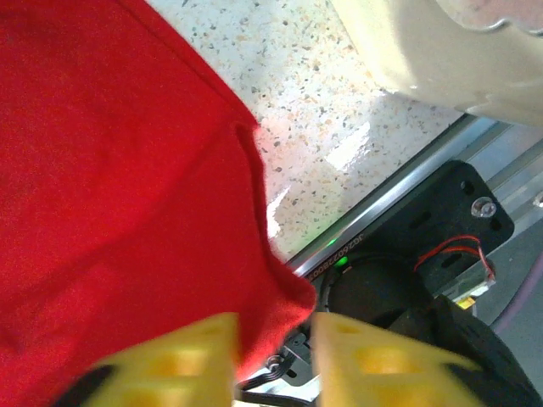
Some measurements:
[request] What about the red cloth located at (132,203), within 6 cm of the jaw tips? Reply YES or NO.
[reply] NO
